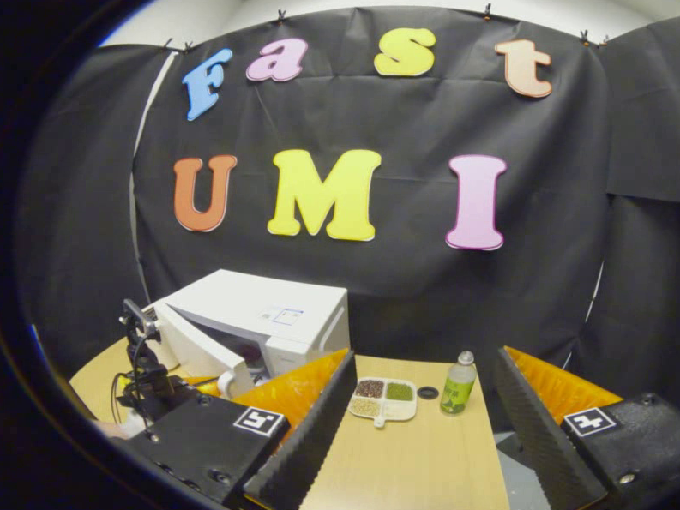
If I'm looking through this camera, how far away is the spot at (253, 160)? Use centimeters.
87.4 cm

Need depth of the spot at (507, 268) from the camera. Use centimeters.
71.6 cm

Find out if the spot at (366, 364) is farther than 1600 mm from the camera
no

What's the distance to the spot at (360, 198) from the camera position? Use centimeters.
81.1 cm

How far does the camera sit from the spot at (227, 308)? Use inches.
23.9 in

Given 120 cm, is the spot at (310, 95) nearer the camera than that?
yes

